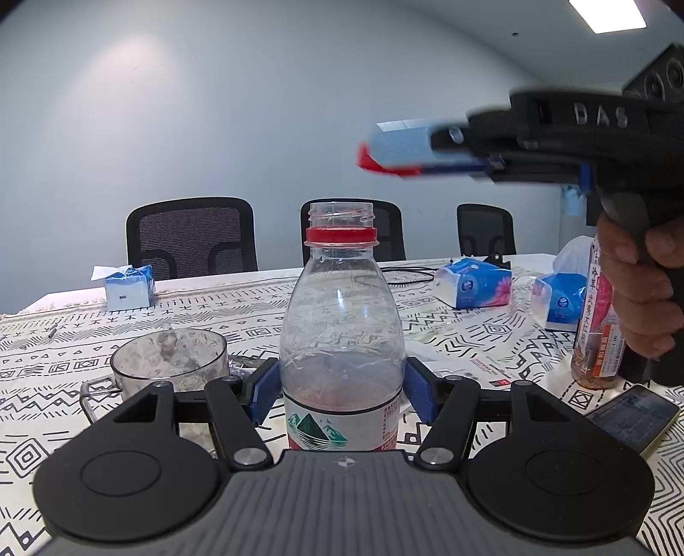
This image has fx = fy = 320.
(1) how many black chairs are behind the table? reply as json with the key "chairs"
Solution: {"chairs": 3}
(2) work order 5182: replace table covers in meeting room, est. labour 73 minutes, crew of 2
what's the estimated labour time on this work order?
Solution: the estimated labour time is 73 minutes.
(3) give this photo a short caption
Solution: gripper holding a clear bottle at a meeting table
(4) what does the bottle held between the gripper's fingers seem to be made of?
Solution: clear plastic
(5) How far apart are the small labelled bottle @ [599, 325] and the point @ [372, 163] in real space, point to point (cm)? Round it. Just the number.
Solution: 31
